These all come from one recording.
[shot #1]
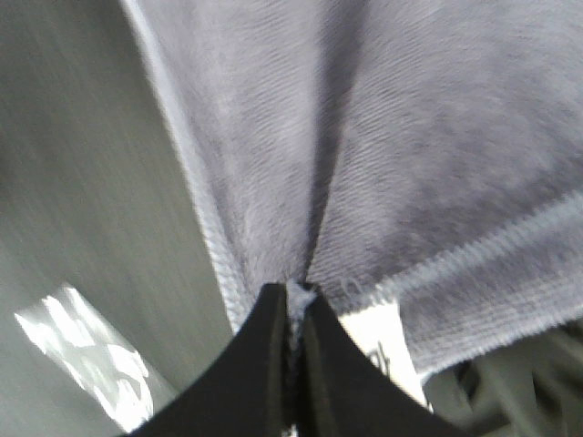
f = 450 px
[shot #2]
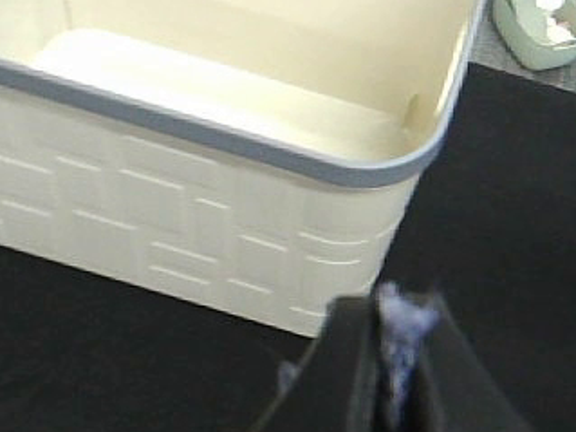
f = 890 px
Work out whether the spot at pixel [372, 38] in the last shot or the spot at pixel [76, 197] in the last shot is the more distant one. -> spot at pixel [372, 38] in the last shot
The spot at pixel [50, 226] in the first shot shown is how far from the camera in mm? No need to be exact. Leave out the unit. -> 250
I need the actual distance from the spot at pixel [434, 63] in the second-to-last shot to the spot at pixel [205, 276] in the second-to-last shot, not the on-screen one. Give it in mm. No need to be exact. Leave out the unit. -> 174
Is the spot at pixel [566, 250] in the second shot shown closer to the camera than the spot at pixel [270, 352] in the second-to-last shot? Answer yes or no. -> no
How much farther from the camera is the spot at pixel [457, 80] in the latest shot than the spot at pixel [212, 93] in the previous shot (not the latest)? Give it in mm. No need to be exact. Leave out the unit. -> 278
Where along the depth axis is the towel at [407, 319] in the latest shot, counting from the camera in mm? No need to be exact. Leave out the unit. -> 108
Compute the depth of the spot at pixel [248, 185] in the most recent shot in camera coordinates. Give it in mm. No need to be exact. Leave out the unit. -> 490
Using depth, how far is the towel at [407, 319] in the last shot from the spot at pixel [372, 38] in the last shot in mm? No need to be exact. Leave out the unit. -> 601
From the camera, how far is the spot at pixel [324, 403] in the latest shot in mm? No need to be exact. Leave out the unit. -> 90
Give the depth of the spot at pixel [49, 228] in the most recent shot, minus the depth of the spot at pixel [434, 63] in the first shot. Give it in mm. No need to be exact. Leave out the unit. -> 384
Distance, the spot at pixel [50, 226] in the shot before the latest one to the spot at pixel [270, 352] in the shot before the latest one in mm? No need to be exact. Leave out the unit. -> 211
